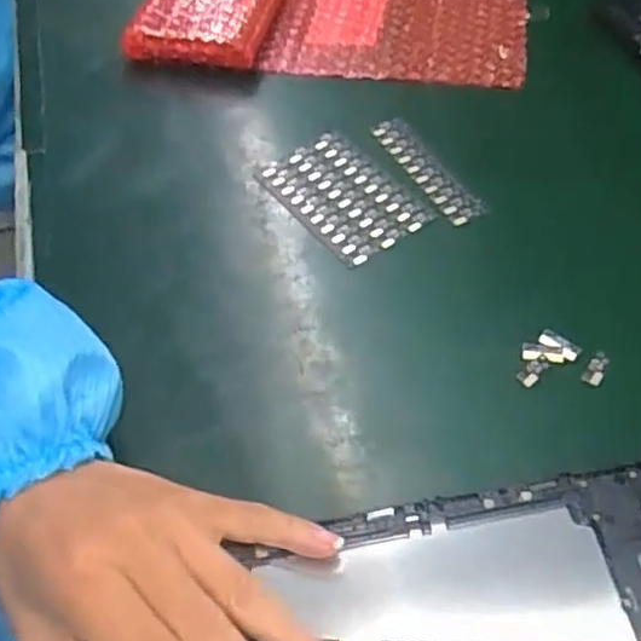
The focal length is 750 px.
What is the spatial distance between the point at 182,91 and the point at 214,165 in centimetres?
8.3

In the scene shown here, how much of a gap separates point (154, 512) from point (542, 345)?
20.9 cm

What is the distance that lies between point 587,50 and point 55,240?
0.37 m

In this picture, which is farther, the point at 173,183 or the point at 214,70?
the point at 214,70

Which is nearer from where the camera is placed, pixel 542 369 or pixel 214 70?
pixel 542 369

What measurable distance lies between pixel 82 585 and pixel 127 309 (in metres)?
0.19

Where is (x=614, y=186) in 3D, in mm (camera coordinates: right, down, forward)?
(194, -88, 493)

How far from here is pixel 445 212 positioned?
1.440ft

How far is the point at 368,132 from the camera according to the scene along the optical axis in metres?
0.49

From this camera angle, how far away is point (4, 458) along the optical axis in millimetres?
300

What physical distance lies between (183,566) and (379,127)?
0.32m

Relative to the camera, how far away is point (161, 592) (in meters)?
0.26

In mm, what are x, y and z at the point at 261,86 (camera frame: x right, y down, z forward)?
(-41, -163, 529)

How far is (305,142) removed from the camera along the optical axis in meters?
0.49

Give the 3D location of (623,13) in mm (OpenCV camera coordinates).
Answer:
(217, -219, 537)

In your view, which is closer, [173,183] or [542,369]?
[542,369]

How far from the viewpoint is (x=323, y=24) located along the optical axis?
0.56 metres

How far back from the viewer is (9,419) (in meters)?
0.30

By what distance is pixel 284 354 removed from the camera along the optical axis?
39.1cm

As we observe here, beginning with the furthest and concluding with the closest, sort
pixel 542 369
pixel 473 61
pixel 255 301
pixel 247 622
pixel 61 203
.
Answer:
pixel 473 61 → pixel 61 203 → pixel 255 301 → pixel 542 369 → pixel 247 622

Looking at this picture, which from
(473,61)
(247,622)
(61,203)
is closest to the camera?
(247,622)

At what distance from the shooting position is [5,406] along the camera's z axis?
301 millimetres

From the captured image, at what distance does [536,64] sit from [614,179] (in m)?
0.10
